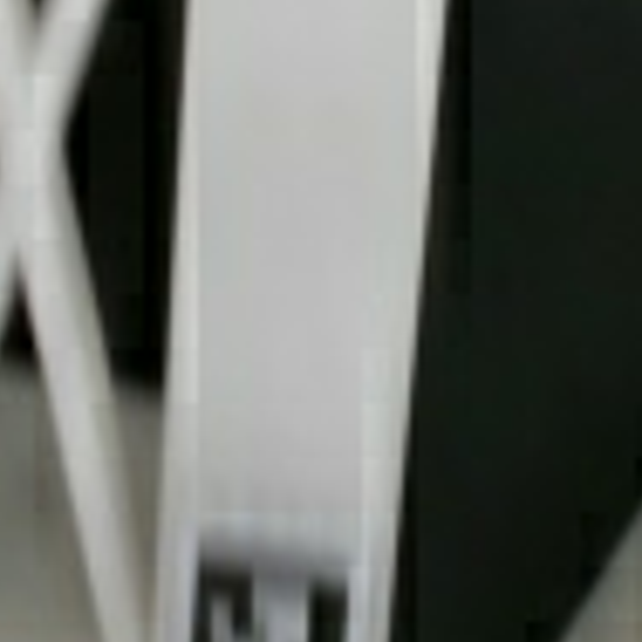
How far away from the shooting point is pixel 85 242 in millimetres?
232

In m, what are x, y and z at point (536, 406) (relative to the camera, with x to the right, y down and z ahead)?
(0.049, 0.011, 0.242)

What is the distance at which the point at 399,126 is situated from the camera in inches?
5.12

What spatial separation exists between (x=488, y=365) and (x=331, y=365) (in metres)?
0.113

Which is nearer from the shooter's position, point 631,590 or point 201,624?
point 201,624

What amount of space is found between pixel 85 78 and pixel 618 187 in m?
0.115

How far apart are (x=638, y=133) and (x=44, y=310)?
142 mm

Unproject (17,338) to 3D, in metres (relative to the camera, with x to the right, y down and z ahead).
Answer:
(-0.065, 0.002, 0.235)

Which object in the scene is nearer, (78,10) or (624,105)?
(78,10)

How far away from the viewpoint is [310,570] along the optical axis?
0.451ft

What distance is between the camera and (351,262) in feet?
0.433

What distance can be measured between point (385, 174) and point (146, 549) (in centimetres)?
4.6

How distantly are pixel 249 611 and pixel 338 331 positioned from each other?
0.92 inches

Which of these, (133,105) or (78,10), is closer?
(78,10)

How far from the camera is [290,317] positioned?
0.435ft

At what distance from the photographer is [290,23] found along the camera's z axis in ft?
0.420

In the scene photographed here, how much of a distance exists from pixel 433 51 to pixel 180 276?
3.4 cm

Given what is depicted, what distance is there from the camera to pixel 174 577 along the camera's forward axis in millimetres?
137

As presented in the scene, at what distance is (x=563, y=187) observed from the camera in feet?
0.767

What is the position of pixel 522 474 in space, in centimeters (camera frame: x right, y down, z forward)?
(4.6, 2.0, 24.5)

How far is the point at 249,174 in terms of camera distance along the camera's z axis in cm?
13.0
